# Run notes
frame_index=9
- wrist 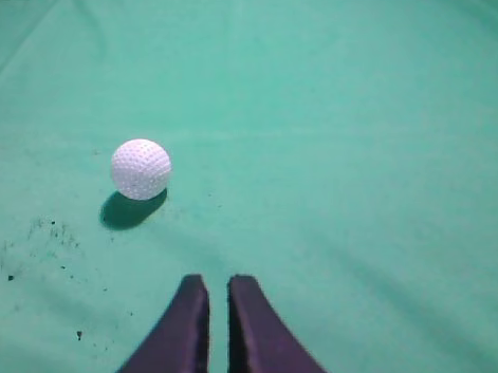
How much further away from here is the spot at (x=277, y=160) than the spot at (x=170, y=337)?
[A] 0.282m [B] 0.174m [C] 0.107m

[A]

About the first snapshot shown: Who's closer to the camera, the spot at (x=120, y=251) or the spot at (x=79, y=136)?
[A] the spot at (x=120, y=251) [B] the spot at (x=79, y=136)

[A]

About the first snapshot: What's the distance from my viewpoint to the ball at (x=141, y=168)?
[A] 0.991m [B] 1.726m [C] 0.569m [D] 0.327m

[D]

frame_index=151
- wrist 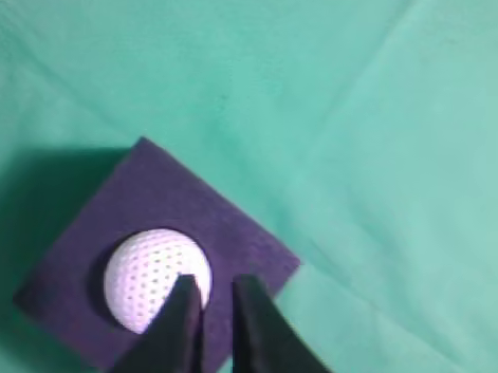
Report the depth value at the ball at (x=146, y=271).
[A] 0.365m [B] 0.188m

[B]

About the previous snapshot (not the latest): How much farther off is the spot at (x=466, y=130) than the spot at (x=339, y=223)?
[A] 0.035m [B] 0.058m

[B]

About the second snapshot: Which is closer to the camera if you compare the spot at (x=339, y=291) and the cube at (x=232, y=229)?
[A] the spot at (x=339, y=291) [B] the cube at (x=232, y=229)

[B]

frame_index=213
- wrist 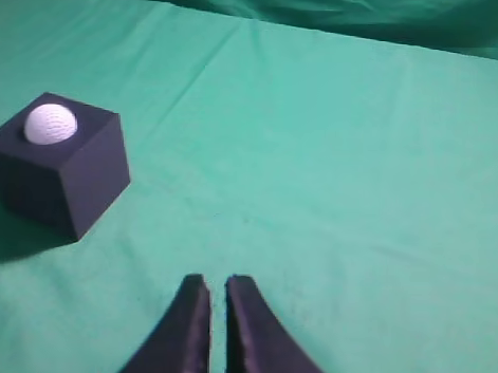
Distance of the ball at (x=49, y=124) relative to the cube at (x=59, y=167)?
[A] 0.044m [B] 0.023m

[A]

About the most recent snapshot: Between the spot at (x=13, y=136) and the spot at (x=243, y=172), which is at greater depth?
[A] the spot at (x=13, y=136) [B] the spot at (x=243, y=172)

[B]

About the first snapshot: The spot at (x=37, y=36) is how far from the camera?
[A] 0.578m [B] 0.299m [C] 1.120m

[A]

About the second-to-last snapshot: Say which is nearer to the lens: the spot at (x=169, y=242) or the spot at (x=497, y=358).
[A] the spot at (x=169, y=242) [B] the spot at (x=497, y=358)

[A]

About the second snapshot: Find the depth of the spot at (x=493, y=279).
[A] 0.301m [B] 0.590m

[A]

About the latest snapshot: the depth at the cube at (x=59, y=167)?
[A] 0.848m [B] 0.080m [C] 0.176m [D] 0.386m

[D]

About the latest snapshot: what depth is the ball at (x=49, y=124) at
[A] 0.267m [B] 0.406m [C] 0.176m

[B]

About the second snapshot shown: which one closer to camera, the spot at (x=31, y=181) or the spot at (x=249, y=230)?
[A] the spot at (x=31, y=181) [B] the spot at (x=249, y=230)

[B]

